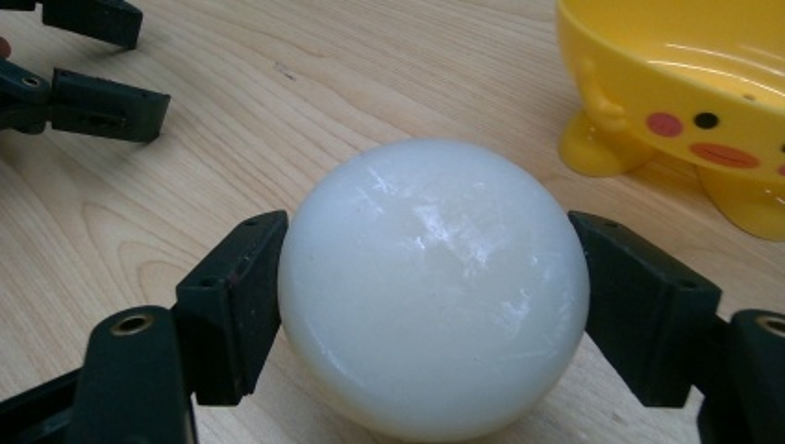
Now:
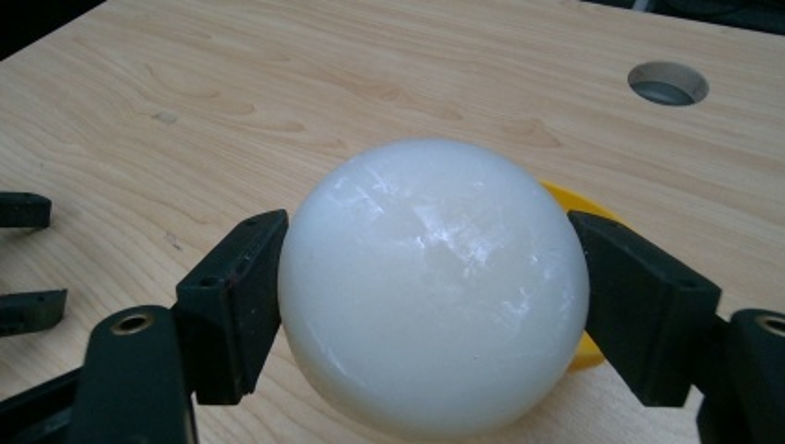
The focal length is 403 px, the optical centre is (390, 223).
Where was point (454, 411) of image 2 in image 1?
moved
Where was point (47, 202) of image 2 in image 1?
[137, 14]
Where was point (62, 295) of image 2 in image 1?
[165, 100]
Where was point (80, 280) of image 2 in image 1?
[177, 101]
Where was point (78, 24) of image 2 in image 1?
out of view
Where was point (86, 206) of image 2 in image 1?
[177, 32]
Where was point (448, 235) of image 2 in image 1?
moved
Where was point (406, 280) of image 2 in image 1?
moved
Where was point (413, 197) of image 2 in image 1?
moved
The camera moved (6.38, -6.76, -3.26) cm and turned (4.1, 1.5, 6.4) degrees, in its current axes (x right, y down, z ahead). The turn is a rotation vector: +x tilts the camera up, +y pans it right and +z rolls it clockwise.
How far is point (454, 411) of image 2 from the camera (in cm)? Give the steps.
In image 1: it moved, so can't triangulate
Estimated depth ≈ 7.2 cm
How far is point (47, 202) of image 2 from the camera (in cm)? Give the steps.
In image 1: (137, 14)
Lens distortion: small
With the camera's turn undone = (137, 14) rotated by (-4.1, -1.5, -6.4) degrees = (110, 75)
Disparity in y = 75 - 202 = -127 px
Pixels from centre = 75 - 223 = -148 px
Depth = (focal length · move down - pixels from centre · move ahead) / disparity = (403 · (-6.76) - (-148) · (-3.26)) / (-127) = (-2724.28 - 482.48) / (-127) = -3206.76 / (-127) = 25.3 cm
